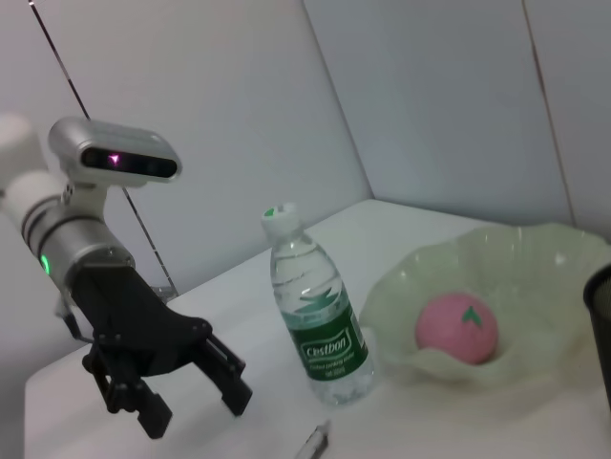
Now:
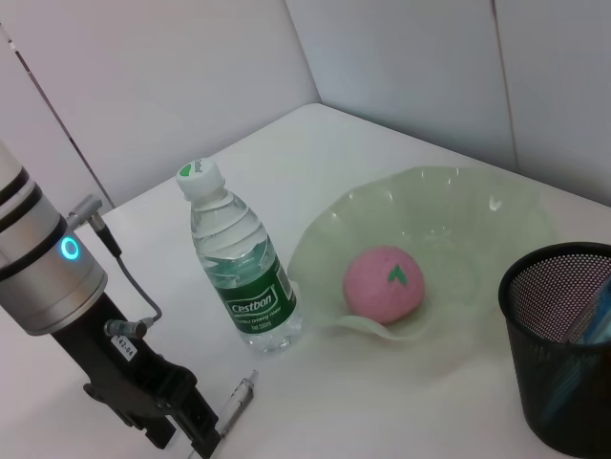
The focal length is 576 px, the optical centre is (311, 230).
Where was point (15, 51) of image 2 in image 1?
hidden
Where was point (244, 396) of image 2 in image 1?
[319, 442]
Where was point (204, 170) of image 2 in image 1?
[287, 210]
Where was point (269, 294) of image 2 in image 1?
[344, 336]
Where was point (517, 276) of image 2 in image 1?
[599, 287]
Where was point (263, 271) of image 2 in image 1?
[337, 312]
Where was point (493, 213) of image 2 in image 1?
[559, 266]
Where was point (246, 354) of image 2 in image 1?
[317, 406]
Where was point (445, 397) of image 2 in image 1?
[532, 432]
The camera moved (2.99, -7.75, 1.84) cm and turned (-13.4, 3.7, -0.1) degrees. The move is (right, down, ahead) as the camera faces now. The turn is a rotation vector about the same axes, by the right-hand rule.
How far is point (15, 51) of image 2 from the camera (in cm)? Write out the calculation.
In image 1: hidden, so can't triangulate
Estimated depth ≈ 75.4 cm
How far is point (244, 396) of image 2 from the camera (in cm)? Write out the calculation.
In image 1: (319, 442)
Lens distortion: small
Without the rotation = (319, 442) rotated by (13.4, -3.7, 0.1) degrees = (282, 299)
Shift in y = 299 - 396 = -97 px
Pixels from centre = 299 - 230 = 69 px
Depth = (focal length × move down - pixels from centre × move ahead) / shift = (576 × (-7.75) - 69 × 1.84) / (-97) = (-4464 - 126.96) / (-97) = -4590.96 / (-97) = 47.3 cm
